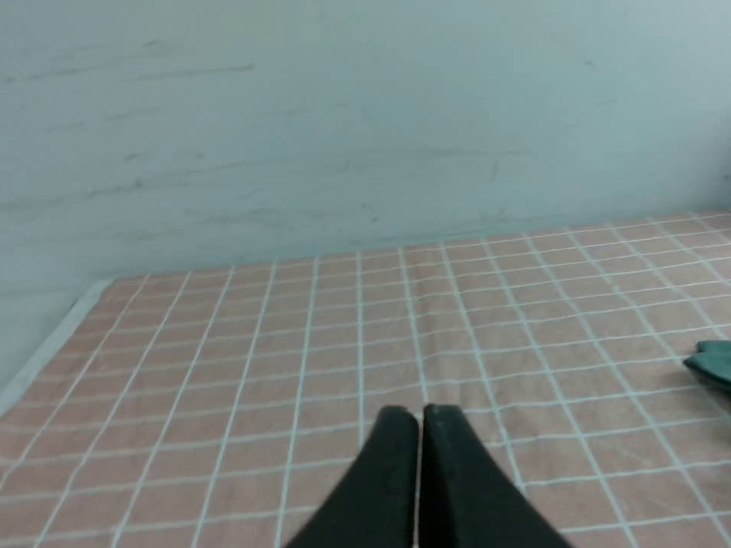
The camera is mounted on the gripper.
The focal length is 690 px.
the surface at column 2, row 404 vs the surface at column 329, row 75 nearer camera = The surface at column 2, row 404.
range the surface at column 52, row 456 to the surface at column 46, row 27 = 418 millimeters.
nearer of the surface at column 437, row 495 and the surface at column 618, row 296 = The surface at column 437, row 495.
